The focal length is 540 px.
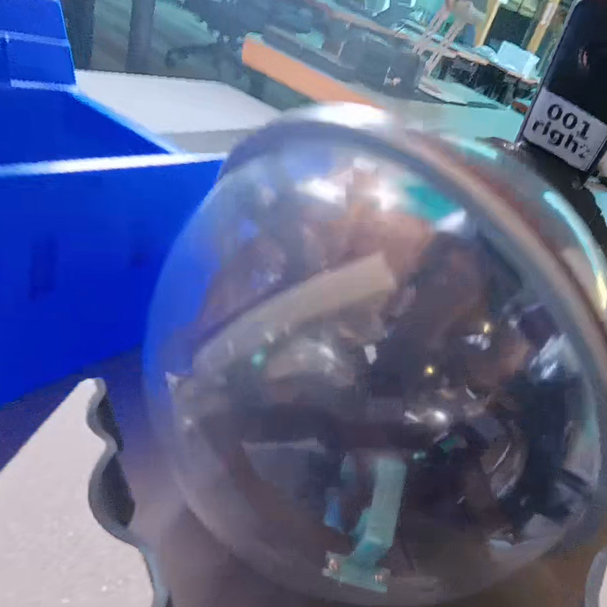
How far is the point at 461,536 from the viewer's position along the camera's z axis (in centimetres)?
12.7

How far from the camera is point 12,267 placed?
202 mm

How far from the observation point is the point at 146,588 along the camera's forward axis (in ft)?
0.230

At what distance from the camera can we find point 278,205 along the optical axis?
13.8 cm

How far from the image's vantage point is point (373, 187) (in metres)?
0.131

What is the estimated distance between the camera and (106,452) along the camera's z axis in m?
0.100

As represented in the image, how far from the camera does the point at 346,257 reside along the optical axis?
5.08 inches

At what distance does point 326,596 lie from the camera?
143 millimetres
